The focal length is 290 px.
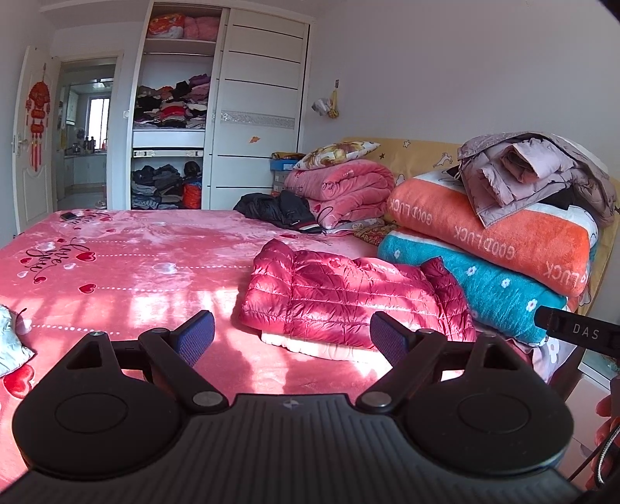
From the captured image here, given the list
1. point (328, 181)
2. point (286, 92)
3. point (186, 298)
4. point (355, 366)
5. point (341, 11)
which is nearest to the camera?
point (355, 366)

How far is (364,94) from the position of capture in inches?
75.74

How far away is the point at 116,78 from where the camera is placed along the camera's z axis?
2258 millimetres

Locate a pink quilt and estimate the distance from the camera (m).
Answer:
(341, 190), 1.434 m

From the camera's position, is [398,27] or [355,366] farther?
[398,27]

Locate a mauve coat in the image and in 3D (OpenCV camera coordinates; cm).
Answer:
(531,171), at (54.0, -17.8, 48.5)

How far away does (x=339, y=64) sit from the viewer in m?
2.164

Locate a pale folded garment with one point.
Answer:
[310,345]

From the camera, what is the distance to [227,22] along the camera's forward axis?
2140 mm

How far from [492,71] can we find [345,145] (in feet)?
3.126

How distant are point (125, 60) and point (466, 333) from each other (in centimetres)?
356.6

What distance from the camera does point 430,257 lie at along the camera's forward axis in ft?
2.593

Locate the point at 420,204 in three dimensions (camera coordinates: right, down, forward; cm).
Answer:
(38.3, -13.7, 83.4)

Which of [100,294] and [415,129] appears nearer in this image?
[100,294]

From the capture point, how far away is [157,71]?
93.24 inches

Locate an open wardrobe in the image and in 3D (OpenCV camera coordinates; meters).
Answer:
(171,116), at (-1.203, -1.264, 2.396)

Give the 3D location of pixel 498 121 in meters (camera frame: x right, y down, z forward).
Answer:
(0.978, -0.613, 1.050)

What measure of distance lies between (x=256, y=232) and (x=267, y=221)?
213 mm

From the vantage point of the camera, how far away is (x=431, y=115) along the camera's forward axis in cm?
141.2

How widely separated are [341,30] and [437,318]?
8.540 ft

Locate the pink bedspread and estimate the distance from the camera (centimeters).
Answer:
(128, 264), 81.4 centimeters

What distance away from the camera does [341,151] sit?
1.514 m
